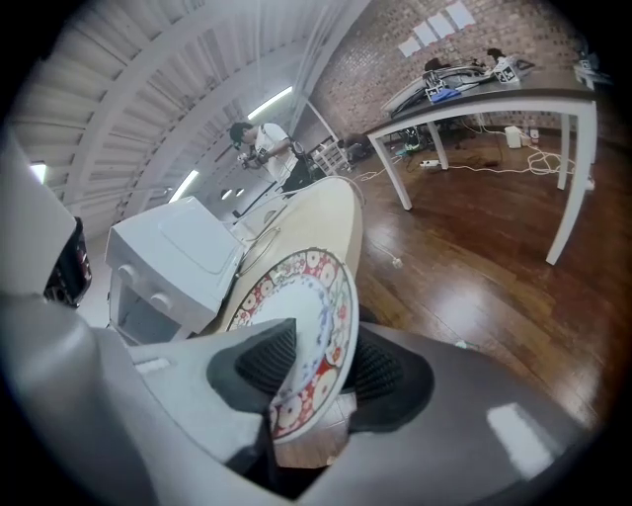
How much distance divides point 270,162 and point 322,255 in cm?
154.0

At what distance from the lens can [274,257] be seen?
28.2 centimetres

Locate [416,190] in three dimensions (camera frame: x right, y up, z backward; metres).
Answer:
(0.944, 0.587, -1.249)

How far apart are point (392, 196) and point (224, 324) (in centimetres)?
170.2

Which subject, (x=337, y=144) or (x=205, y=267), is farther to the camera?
(x=337, y=144)

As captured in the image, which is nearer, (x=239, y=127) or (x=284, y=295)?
(x=284, y=295)

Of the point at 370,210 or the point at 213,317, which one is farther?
the point at 370,210

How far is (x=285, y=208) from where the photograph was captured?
23.33 inches

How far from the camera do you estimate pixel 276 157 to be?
4.176 feet

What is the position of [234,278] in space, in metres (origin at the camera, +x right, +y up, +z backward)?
(-0.212, -0.069, -0.341)

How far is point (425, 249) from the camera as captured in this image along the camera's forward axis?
0.842m

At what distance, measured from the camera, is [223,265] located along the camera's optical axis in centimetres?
30.5

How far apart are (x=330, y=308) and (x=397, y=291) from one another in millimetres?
854

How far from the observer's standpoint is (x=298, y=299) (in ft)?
0.464

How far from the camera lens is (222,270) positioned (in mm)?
294

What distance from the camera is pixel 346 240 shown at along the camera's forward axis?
162mm

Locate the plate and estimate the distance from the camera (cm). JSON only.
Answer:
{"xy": [306, 306], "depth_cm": 13.2}

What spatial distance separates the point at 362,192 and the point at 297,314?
2.135 m
